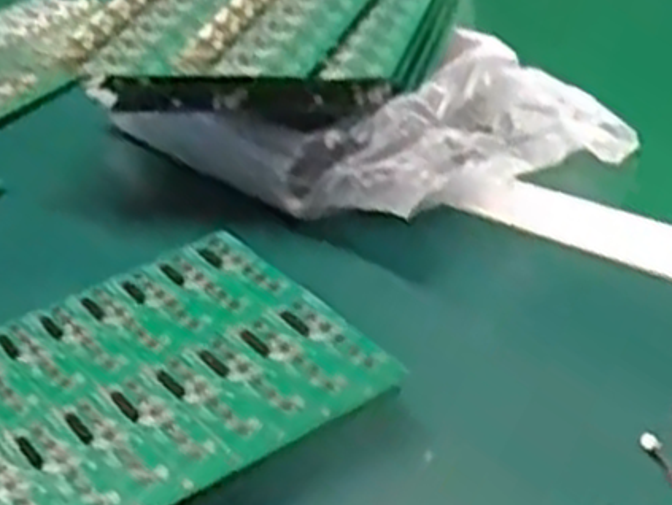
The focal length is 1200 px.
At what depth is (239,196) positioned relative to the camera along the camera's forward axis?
0.791m

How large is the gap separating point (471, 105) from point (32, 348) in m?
0.262

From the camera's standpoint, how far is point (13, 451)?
51.0cm

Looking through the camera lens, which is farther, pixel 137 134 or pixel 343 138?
pixel 137 134

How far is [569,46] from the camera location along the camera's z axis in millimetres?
1294

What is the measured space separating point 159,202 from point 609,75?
706mm

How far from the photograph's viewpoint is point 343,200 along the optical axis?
25.54 inches

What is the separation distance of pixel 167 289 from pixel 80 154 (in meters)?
0.234

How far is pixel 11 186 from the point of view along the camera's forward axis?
30.05 inches

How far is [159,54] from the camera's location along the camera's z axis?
699mm

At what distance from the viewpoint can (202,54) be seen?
2.225 feet

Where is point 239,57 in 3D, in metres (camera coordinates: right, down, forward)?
(-0.052, -0.106, 0.676)

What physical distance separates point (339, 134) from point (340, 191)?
0.114 ft

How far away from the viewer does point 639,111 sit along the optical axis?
4.469 ft

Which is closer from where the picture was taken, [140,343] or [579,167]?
[140,343]

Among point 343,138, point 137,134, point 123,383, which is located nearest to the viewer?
point 123,383

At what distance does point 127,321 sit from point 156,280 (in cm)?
3.2

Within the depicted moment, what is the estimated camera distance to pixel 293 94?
26.52 inches

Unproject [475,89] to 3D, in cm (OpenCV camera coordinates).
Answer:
(7.7, -8.9, 66.1)

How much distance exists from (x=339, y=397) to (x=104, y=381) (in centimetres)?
10.9

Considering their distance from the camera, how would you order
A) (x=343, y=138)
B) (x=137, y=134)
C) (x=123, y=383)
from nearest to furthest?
(x=123, y=383) < (x=343, y=138) < (x=137, y=134)

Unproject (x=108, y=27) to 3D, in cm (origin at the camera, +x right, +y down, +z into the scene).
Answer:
(-13.3, -13.2, 74.1)

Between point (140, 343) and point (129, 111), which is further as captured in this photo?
point (129, 111)
